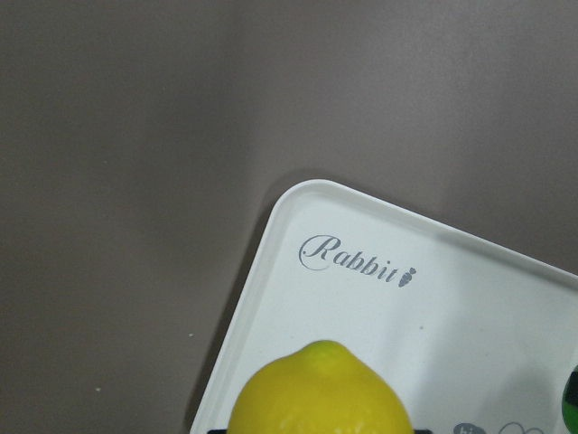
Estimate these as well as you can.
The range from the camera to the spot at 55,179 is 27.3cm.
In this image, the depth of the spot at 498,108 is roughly 31.7cm.
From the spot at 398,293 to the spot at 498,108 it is 15.8cm.
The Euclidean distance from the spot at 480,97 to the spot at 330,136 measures 12.0cm.
